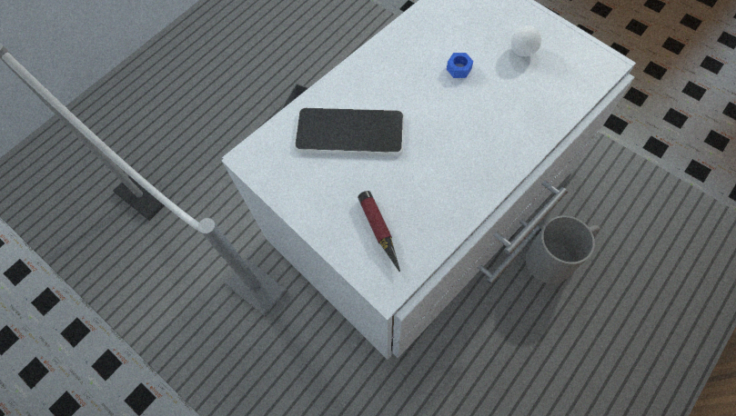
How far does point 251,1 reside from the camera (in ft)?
4.01

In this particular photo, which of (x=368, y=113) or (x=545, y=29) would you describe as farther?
(x=545, y=29)

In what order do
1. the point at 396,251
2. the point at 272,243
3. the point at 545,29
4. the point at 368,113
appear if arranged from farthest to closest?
the point at 272,243
the point at 545,29
the point at 368,113
the point at 396,251

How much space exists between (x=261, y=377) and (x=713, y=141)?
181.4 cm

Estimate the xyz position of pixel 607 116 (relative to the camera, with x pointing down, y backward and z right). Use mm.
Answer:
(-145, -822, 380)

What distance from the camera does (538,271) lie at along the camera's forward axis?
2.920 ft

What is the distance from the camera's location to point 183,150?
3.458 feet

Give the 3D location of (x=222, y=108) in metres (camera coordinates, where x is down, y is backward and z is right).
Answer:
(-0.209, -1.095, -0.306)

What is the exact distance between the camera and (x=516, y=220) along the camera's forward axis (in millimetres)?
822

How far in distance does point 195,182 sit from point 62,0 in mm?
412

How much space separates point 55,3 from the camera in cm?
96.8

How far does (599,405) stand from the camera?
82.4cm

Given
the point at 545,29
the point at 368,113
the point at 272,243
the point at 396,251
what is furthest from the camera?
the point at 272,243

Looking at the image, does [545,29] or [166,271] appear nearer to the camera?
[545,29]

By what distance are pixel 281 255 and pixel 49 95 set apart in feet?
1.44

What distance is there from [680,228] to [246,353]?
0.81 meters

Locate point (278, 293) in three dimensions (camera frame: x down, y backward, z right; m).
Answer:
(0.149, -0.905, -0.155)

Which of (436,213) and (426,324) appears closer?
(436,213)

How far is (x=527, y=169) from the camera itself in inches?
26.81

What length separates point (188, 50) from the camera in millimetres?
1165

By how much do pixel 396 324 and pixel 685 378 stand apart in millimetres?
527

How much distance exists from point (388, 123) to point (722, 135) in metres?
1.72

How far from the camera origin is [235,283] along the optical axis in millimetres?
915
